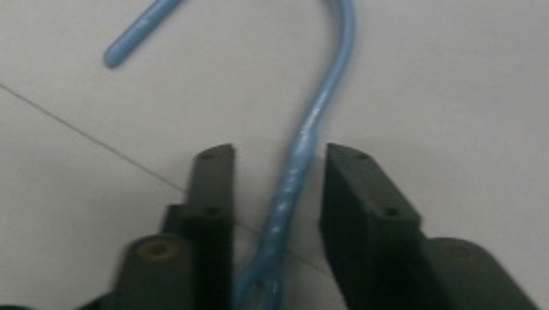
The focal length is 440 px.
Q1. Is pixel (344, 198) further back in the scene than pixel (123, 170)? Return a boolean.
A1. False

Q2. Distance of pixel (15, 164) from the lens in centimetres?
A2. Approx. 10.8 centimeters

Q3. dist pixel (97, 121) to pixel (344, 198) in centimetres?
A3. Approx. 6.8 centimeters

Q4. What's the depth of pixel (427, 93) in this frame in centimetres?
A4. Approx. 11.7 centimeters

Q5. distance from camera to pixel (475, 105) in centimetres?
A5. Approx. 11.8 centimeters

